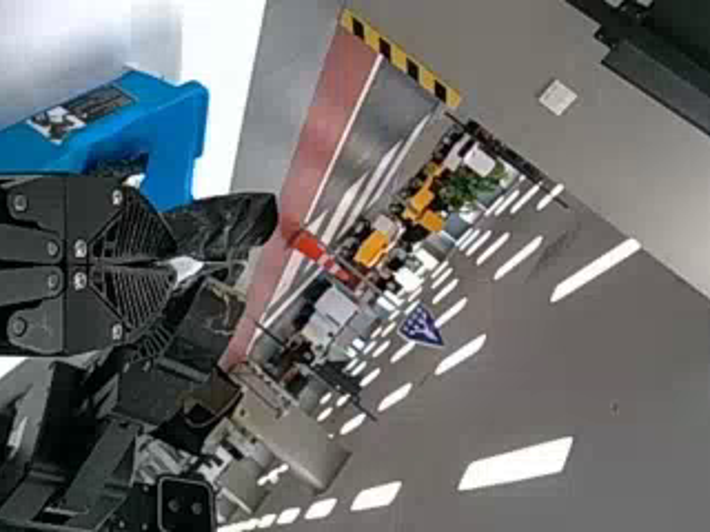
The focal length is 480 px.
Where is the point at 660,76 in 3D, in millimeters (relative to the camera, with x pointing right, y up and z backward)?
(858, 537, -1394)

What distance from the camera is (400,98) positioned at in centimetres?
487.8

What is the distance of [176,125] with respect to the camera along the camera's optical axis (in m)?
0.520

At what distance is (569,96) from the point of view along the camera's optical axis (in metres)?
2.194

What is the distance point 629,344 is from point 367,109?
2698 millimetres

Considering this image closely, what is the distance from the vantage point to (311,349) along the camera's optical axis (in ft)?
27.644

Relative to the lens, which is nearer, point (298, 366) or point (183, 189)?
point (183, 189)

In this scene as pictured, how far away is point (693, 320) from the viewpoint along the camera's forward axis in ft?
9.653

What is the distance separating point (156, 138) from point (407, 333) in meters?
4.505

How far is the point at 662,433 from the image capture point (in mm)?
2445

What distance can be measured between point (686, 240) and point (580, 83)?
0.890m

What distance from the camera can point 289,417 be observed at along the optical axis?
22.975 ft

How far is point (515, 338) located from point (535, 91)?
127.88 inches

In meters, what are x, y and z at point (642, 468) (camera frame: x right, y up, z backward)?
(1.375, -0.977, -2.374)

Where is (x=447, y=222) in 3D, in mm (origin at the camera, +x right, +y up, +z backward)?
(2011, 956, -10735)

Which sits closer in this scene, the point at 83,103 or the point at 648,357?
the point at 83,103

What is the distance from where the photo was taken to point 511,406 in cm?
400.7

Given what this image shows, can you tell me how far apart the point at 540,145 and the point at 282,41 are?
134.6 cm

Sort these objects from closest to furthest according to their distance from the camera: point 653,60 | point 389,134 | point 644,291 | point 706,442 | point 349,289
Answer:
point 653,60 < point 706,442 < point 644,291 < point 389,134 < point 349,289

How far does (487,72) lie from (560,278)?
350.3cm

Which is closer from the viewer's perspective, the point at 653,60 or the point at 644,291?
the point at 653,60

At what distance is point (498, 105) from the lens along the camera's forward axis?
7.858ft

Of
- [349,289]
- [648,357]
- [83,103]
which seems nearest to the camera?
[83,103]
